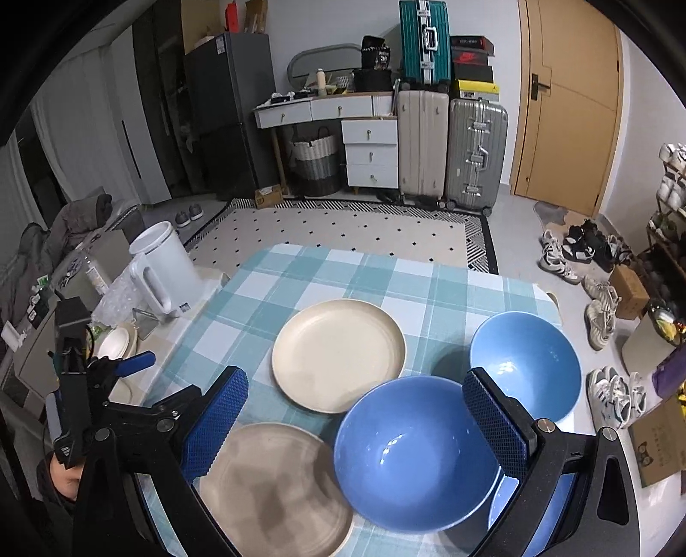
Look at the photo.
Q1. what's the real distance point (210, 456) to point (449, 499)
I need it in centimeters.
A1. 29 centimeters.

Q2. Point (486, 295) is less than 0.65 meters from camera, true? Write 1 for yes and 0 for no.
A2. 1

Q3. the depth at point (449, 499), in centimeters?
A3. 22 centimeters.

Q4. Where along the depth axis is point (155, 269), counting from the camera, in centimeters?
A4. 53 centimeters.

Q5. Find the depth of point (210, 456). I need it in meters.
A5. 0.07 meters.

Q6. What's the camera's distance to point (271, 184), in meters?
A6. 2.19 meters.

